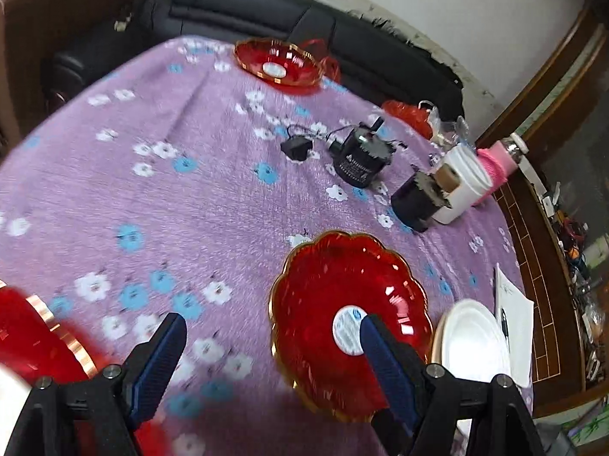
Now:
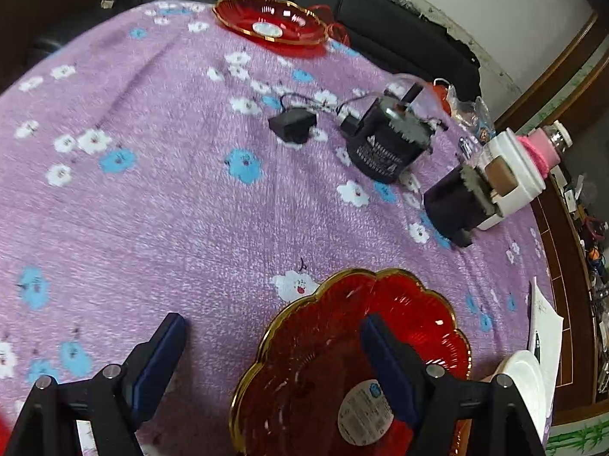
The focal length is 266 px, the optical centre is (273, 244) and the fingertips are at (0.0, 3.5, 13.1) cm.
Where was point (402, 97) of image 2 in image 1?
[371, 127]
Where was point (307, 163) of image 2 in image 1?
[306, 173]
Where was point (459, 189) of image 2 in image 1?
[414, 189]
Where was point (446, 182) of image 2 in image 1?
[406, 185]
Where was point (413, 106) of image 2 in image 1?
[379, 132]
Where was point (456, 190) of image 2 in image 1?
[412, 190]
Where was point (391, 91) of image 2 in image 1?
[364, 123]
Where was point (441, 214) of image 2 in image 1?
[403, 209]
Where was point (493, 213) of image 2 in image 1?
[442, 205]
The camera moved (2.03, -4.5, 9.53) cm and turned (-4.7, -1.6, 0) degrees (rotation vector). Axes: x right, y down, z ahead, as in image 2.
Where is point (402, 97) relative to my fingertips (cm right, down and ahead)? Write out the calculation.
Match in image 1: (371, 127)
Lens distortion: too large to triangulate
Depth by eye ≈ 17.4 cm
Right of the camera ≈ 10.5 cm
Down from the camera ≈ -12.0 cm
Offset = (right, down, depth) − fingertips = (10.5, -12.0, 17.4) − (0.0, 3.5, 13.1) = (10.5, -15.5, 4.3) cm
Between the fingers? no
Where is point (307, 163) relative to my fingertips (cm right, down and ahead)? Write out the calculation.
Match in image 1: (306, 173)
Lens distortion: too large to triangulate
Depth by eye ≈ 19.4 cm
Right of the camera ≈ 2.5 cm
Down from the camera ≈ -6.1 cm
Offset = (right, down, depth) − fingertips = (2.5, -6.1, 19.4) − (0.0, 3.5, 13.1) = (2.5, -9.6, 6.3) cm
Between the fingers? no
